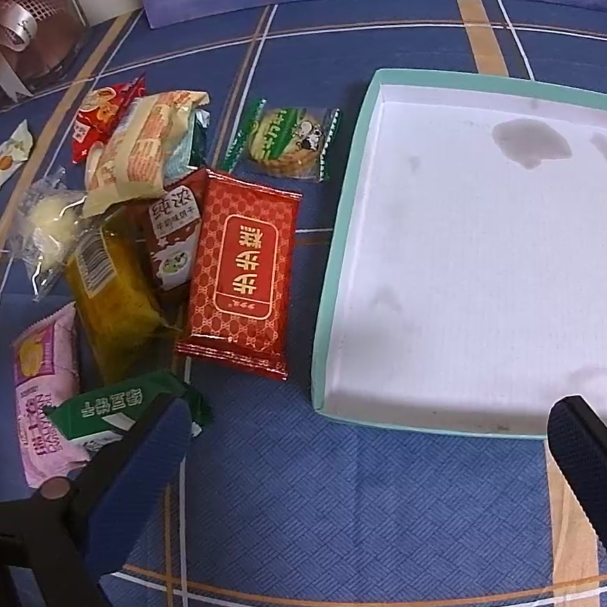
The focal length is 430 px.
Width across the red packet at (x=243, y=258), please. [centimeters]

5.4

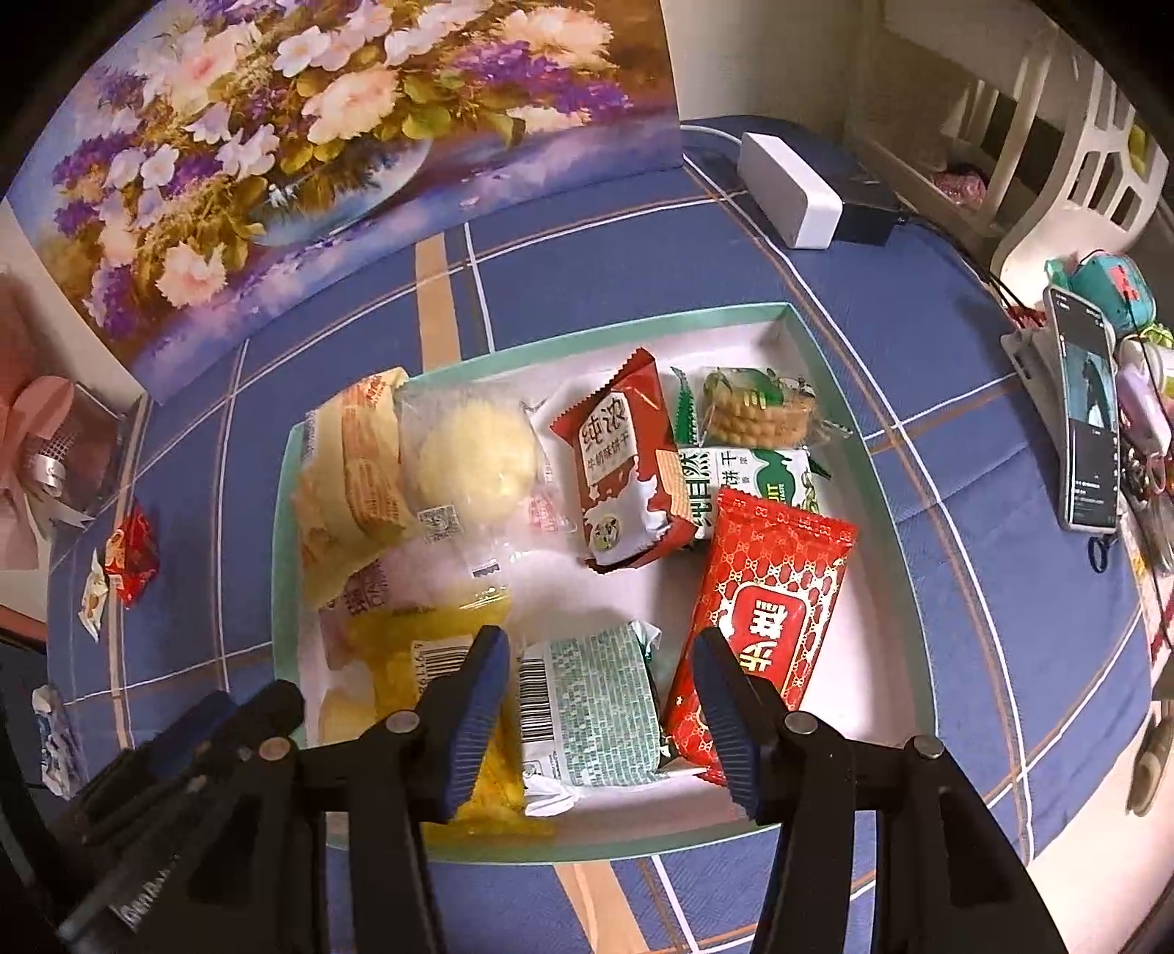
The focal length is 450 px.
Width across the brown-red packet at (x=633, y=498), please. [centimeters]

4.4

